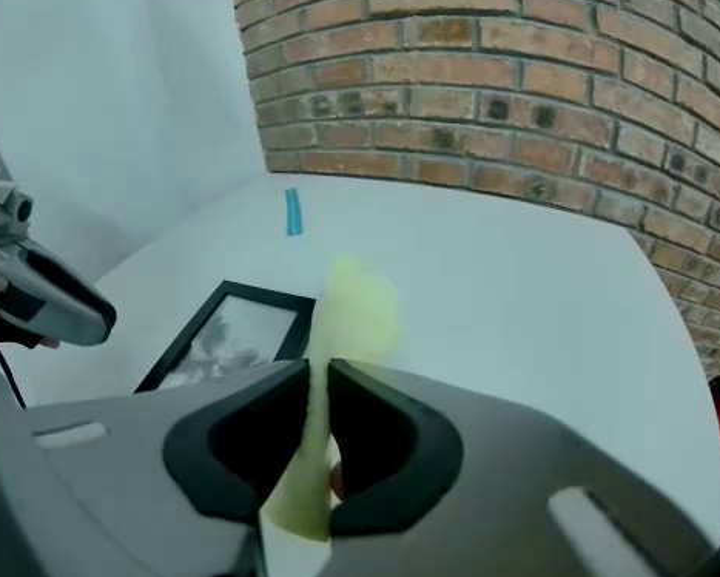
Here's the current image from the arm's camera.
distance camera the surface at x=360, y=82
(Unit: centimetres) I'd say 31.3 cm.
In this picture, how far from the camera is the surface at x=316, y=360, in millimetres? 117 mm.
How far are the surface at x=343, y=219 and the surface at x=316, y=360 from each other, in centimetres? It comes to 25.3 cm.
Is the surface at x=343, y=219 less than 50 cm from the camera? yep
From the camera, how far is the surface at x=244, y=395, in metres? Depth: 0.072 m.
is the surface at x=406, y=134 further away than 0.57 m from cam nope
